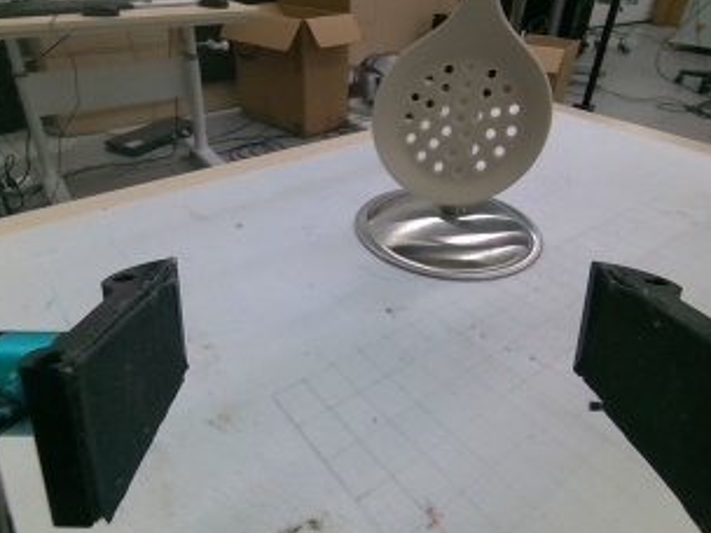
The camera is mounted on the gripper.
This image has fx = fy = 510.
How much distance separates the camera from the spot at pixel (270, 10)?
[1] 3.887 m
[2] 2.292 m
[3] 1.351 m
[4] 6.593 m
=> 2
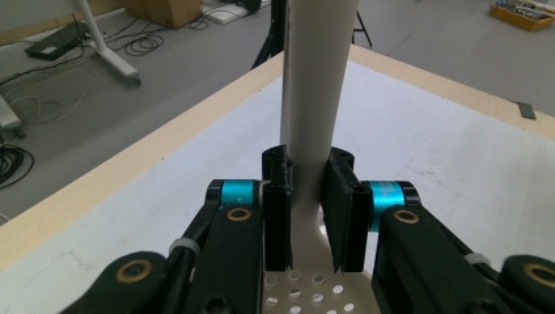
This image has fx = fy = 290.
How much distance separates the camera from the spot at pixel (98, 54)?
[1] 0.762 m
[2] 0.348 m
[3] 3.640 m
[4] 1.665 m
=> 4
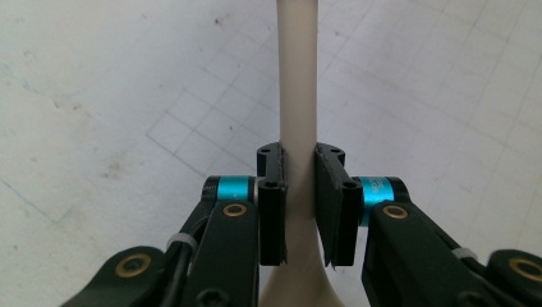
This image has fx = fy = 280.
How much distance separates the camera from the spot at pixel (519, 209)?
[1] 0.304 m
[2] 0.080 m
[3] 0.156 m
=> 3
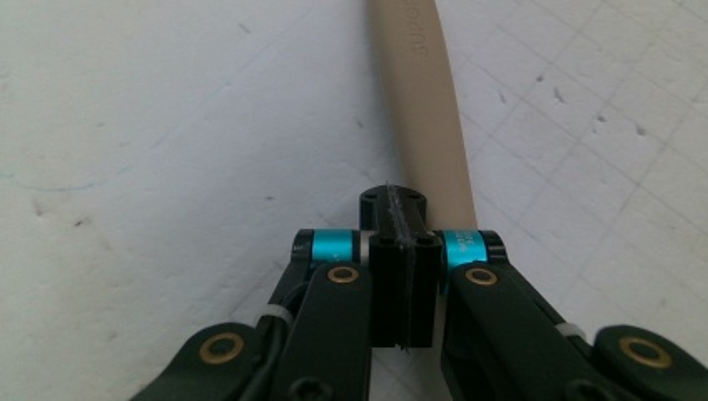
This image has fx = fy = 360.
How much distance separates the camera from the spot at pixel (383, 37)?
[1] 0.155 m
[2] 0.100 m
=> 2
